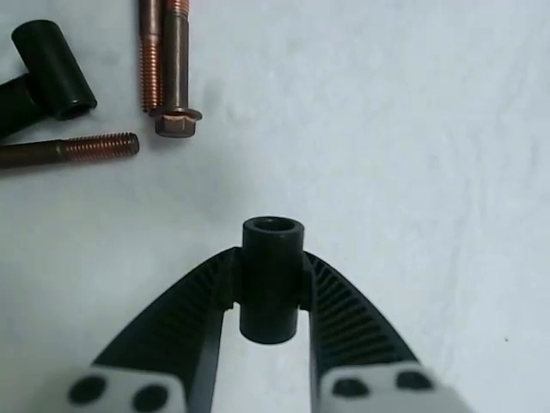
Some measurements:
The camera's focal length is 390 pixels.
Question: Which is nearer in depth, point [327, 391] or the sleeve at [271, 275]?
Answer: point [327, 391]

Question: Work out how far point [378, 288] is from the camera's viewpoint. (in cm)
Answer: 16.9 centimetres

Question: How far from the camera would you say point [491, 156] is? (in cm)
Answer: 16.4 centimetres

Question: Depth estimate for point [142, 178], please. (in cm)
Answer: 16.4 centimetres

